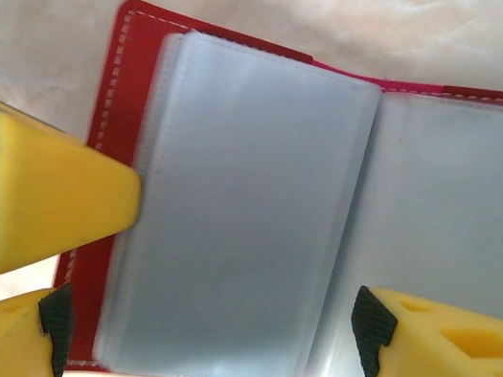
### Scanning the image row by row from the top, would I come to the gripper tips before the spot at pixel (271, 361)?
Yes.

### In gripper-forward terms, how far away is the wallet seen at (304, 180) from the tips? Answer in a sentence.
Ignoring sideways offset, the wallet seen at (304, 180) is ahead of the fingertips along the approach axis by 2.7 centimeters.

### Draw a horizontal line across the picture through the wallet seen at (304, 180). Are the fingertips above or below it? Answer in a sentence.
The fingertips appear below the wallet seen at (304, 180) in the picture.

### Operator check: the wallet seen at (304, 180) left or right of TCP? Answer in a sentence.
The side of the gripper that the wallet seen at (304, 180) is on is the right.

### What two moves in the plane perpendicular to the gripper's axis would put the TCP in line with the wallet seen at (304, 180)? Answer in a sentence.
The alignment correction needed for the wallet seen at (304, 180) in the gripper's frame is 2.7 centimeters to the right and 2.1 centimeters up.

